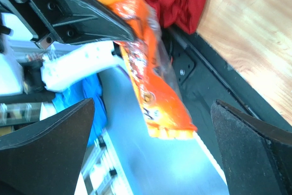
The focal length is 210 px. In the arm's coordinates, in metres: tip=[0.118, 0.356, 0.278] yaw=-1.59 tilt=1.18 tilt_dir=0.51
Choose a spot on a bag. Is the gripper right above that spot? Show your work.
Bag: at (147, 70)
Spot straight below the gripper: (284, 94)
Offset right in the image ≈ -0.023 m
Offset up in the image ≈ 0.026 m
Image right, in the arm's axes = (cos(yaw), sin(yaw)) = (cos(-1.59), sin(-1.59)) = (-0.019, -1.000)
Image up, in the arm's axes = (-sin(yaw), cos(yaw)) = (1.000, -0.019)
Move = offset right × image right + offset up × image up = -0.023 × (-0.019, -1.000) + 0.026 × (1.000, -0.019) = (0.026, 0.023) m
New position = tip + move = (0.118, 0.356) + (0.026, 0.023) = (0.144, 0.379) m
Length of the move = √(0.026² + 0.023²) = 0.035 m
Lined up (within 0.02 m)? 0.035 ≥ 0.02, so no
